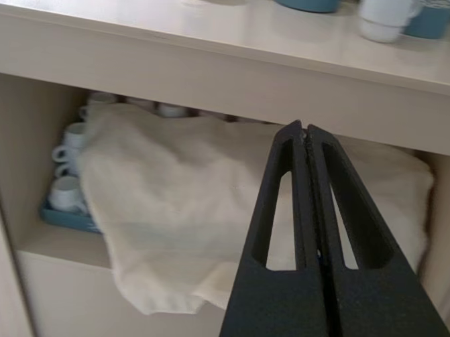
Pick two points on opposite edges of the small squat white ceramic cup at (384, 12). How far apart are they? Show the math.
True span ≈ 7.4 cm
Edge pixels: (360, 5), (409, 20)
Apparent span = sqrt((409 - 360)^2 + (20 - 5)^2) = 51 px
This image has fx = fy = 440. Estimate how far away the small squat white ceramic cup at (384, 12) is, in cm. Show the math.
Depth = focal length * true span / apparent span = 440 * 7.4 / 51 = 63.8 cm
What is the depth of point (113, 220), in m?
0.860
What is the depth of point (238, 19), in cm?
66.3
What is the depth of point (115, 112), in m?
0.918
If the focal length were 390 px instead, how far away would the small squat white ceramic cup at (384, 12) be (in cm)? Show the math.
Depth = focal length * true span / apparent span = 390 * 7.4 / 51 = 56.6 cm
